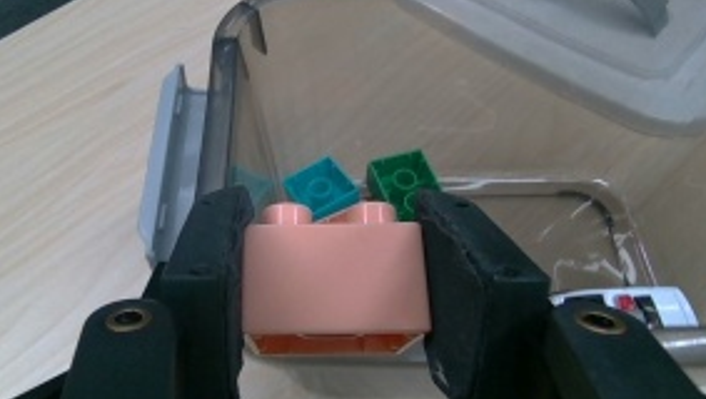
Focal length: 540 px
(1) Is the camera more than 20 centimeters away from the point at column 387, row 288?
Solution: No.
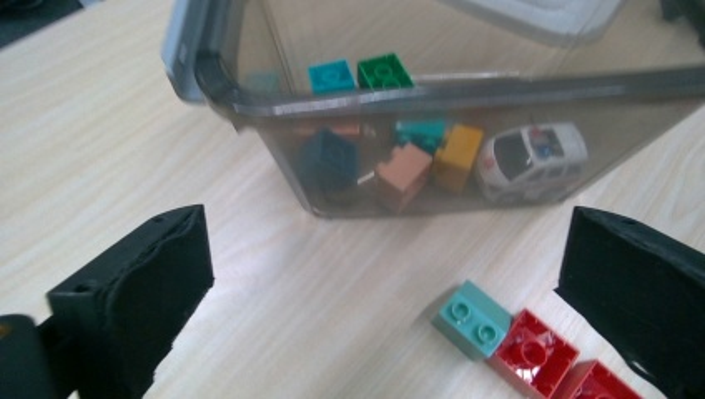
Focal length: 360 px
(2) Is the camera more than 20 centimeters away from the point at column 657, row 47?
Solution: Yes.
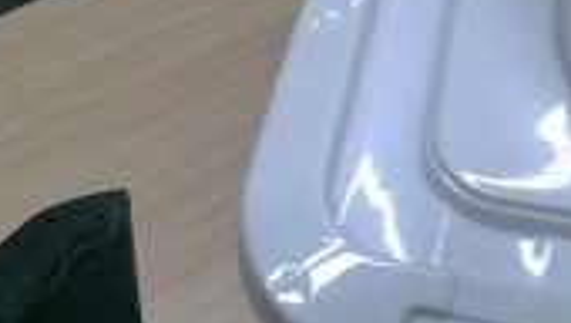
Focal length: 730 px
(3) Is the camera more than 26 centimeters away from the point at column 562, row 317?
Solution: No.
